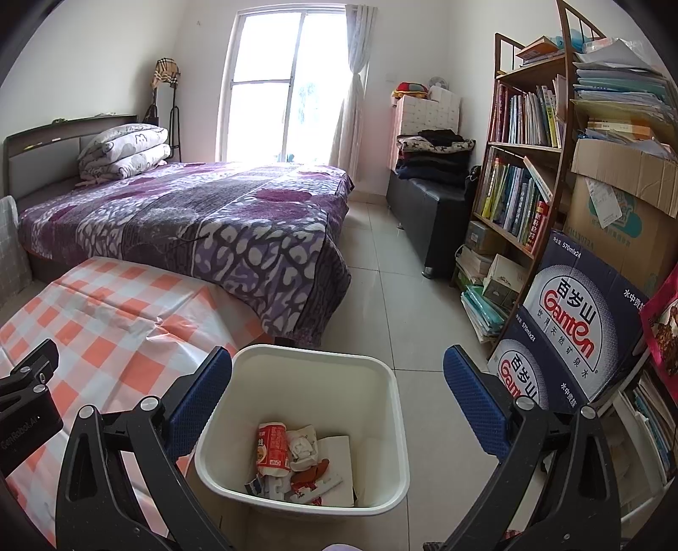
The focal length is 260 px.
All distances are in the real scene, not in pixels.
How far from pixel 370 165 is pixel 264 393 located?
2.365 meters

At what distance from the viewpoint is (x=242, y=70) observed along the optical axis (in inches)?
76.91

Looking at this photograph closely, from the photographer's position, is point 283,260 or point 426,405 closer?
point 283,260

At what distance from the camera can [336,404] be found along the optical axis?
0.401 metres

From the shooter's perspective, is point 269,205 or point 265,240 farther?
point 269,205

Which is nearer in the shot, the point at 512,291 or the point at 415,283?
the point at 512,291

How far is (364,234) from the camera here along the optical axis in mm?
1663

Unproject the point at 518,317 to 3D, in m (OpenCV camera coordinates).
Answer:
(0.503, 0.114, 0.601)

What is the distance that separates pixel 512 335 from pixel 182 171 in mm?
1879

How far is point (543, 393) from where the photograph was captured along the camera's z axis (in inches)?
16.80

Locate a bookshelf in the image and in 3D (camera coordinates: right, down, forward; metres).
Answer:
(526, 161), at (0.609, -0.377, 0.628)

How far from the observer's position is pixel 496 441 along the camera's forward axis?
0.059m

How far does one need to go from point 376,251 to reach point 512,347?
3.116 feet

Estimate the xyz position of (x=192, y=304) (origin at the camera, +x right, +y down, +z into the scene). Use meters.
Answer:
(-0.270, 0.052, 0.426)

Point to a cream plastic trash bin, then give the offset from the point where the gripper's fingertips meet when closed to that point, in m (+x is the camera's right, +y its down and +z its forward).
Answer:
(381, 381), offset (0.060, 0.114, 0.222)

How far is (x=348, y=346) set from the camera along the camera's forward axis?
76.6cm

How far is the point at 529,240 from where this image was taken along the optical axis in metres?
0.609

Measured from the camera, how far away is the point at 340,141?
2166 mm

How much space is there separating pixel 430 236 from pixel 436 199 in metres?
0.167
